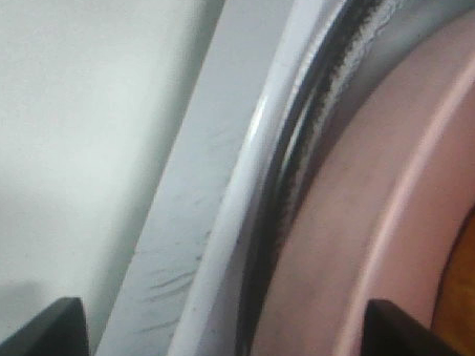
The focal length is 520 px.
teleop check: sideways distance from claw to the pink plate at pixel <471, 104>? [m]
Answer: 0.077 metres right.
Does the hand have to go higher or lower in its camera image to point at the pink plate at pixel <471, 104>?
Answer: Go up to aim at the pink plate at pixel <471, 104>.
